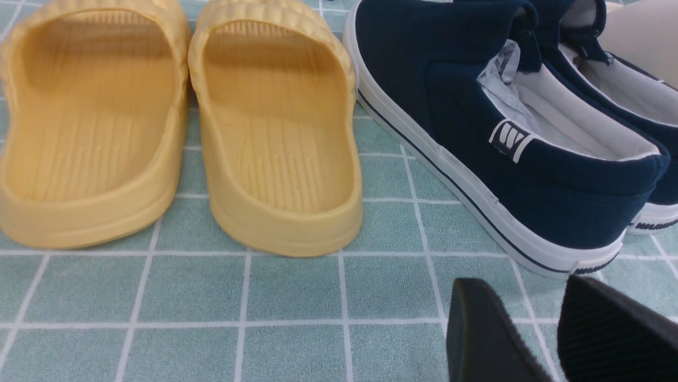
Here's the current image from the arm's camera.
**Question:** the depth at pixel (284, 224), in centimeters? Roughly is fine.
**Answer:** 27

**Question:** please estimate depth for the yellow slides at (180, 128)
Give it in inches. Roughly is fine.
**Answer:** 12

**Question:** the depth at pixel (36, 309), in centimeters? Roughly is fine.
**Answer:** 25

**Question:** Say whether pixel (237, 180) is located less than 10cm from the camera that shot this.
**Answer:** no

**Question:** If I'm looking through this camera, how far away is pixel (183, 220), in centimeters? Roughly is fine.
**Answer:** 29

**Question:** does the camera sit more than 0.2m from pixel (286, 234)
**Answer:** yes

